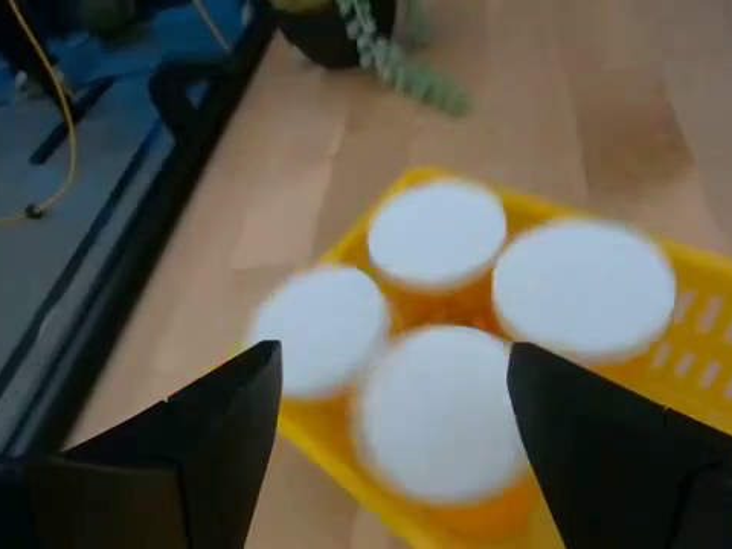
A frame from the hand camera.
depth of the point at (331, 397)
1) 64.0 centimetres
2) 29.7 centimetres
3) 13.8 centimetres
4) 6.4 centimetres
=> 3) 13.8 centimetres
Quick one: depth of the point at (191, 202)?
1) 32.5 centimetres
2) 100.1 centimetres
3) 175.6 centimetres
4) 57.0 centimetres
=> 1) 32.5 centimetres
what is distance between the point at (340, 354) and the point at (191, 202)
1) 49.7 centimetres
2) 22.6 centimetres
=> 2) 22.6 centimetres
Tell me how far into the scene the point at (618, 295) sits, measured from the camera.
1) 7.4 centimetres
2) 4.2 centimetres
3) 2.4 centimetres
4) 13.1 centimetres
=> 4) 13.1 centimetres
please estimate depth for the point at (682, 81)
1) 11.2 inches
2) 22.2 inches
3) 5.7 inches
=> 1) 11.2 inches
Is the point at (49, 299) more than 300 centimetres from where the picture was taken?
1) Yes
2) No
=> 2) No
